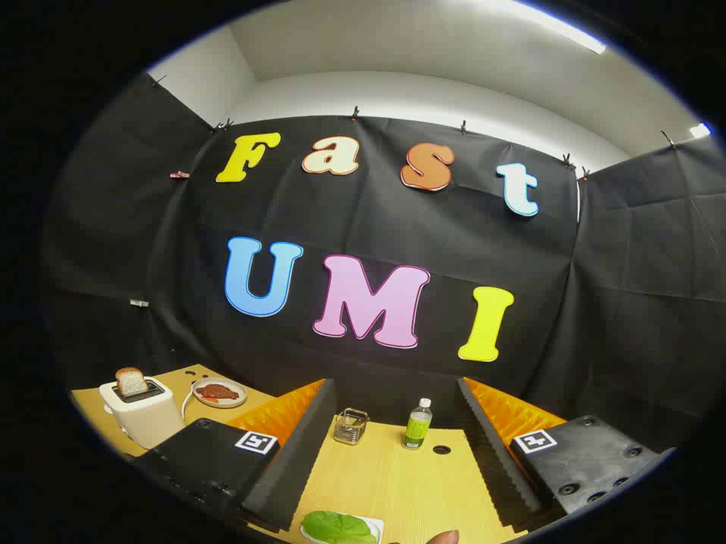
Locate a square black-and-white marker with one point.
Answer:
[256,441]

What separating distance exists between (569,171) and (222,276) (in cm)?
160.7

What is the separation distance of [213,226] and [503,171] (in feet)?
4.01

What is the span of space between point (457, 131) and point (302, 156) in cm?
64.8

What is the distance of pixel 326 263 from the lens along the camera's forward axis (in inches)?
32.88

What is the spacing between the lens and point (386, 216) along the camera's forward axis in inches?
32.46

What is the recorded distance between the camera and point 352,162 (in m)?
0.86

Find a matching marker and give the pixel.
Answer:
(535,440)

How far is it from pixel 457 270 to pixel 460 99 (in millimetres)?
1024

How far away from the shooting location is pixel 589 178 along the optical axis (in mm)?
700

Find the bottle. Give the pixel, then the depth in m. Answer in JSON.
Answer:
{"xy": [418, 424], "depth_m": 0.518}

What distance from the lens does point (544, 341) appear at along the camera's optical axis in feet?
2.34

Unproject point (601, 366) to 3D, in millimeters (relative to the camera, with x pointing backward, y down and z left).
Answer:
(-486, 372, -803)

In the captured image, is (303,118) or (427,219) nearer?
(427,219)

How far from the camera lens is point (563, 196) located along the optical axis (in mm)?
746

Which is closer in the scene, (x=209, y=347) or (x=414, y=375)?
(x=414, y=375)

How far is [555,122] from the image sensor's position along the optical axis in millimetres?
807

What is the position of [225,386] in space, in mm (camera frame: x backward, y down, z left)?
(-737, 477, 541)

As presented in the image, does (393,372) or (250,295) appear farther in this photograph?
(250,295)

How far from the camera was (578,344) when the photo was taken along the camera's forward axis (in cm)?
61.9
